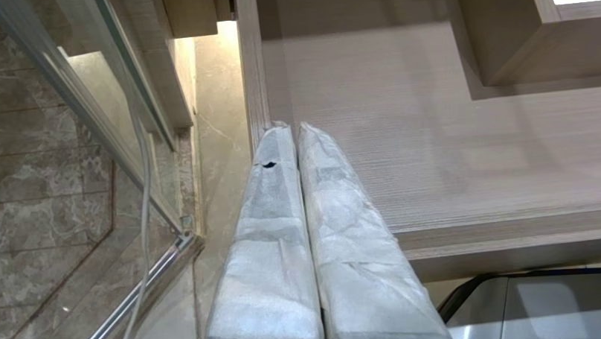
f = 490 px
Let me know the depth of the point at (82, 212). about 69.5cm
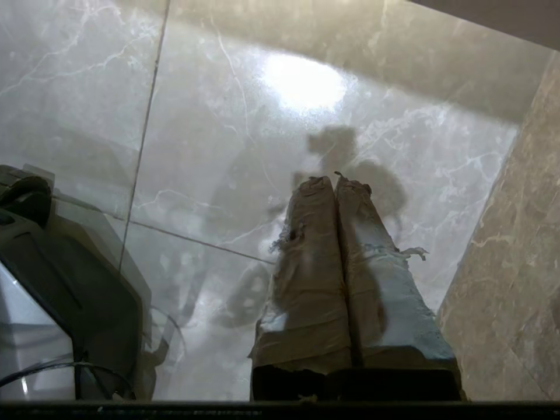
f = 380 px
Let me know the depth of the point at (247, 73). about 54.2cm
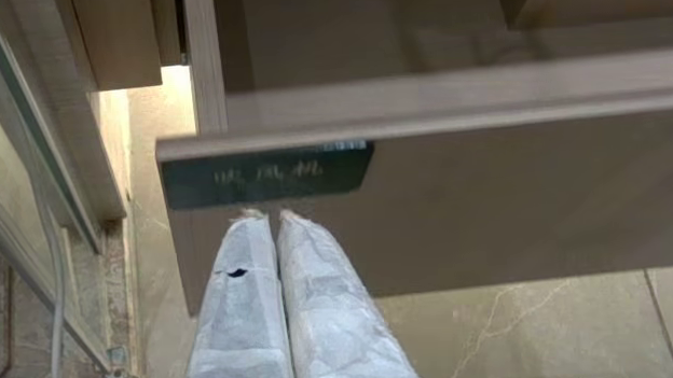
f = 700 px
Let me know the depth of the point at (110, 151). about 64.2cm
